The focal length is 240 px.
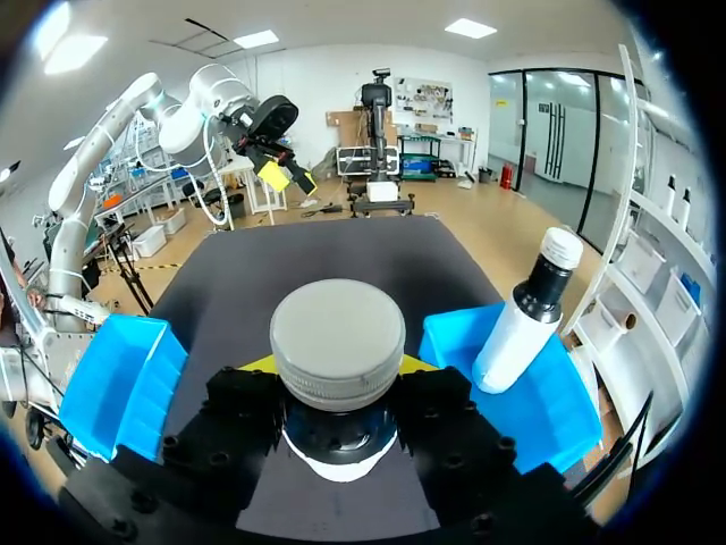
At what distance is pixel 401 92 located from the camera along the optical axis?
10.720 feet

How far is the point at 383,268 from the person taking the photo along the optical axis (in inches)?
18.21

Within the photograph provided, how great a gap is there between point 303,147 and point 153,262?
2.971 meters

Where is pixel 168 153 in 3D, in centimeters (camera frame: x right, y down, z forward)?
(-36.0, -22.2, 33.6)

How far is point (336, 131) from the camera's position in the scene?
360.3 cm

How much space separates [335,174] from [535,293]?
13.014ft

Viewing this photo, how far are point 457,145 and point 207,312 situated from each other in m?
4.733

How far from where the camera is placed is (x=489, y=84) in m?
3.038

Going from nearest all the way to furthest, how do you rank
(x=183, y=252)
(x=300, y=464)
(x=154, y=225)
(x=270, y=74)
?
(x=300, y=464) → (x=183, y=252) → (x=154, y=225) → (x=270, y=74)

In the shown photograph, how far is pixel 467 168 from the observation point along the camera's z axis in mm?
3916

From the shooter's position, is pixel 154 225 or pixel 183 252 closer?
pixel 183 252

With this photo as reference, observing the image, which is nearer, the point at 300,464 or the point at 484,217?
the point at 300,464

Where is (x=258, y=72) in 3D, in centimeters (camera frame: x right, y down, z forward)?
(-154.9, -327.1, 283.9)

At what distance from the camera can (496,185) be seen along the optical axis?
3438 mm

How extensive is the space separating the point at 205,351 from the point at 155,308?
19.8 centimetres

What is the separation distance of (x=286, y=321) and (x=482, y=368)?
0.265 metres

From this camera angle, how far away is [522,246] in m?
1.885

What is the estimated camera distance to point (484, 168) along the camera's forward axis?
11.780 feet

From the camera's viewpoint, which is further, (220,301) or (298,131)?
(298,131)

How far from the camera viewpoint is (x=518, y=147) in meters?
2.998

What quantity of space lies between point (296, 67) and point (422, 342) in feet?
14.353

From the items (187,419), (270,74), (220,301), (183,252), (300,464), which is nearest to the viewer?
(300,464)

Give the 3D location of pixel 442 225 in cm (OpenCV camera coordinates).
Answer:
(25.2, -10.9, 61.0)
